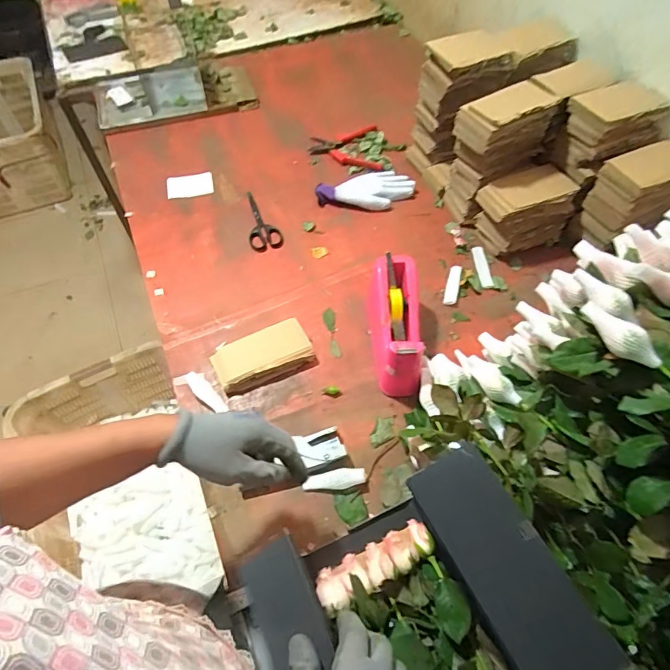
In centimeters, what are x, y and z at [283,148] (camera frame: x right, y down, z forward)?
(-12.0, -43.5, 104.6)

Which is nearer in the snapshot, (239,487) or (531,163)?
(239,487)

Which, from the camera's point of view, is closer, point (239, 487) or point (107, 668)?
point (107, 668)

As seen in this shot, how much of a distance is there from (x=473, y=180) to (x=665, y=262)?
44.0 centimetres

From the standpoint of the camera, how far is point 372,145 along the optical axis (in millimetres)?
1036

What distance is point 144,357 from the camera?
1.302m

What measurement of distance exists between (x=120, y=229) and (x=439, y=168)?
152.4 centimetres

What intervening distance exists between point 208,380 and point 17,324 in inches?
56.35

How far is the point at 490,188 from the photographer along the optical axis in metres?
0.805

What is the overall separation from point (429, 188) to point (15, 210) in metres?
1.897

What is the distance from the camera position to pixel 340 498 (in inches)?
24.33

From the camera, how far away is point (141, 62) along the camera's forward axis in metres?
1.184

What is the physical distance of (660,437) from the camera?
450 mm

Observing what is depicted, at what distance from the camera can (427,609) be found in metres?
0.516

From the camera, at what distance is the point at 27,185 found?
73.74 inches

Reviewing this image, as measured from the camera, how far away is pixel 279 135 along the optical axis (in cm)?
108.0

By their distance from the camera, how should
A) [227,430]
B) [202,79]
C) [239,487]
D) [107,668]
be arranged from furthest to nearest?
[202,79], [239,487], [227,430], [107,668]

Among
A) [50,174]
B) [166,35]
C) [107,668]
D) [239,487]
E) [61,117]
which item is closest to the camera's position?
[107,668]

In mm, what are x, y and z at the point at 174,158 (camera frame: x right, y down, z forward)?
(-382, -418, 1062)

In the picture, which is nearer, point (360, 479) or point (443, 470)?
point (443, 470)

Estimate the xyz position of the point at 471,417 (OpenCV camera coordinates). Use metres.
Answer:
(0.180, 0.110, 0.592)

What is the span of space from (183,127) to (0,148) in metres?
1.149

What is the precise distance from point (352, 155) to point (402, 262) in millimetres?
424
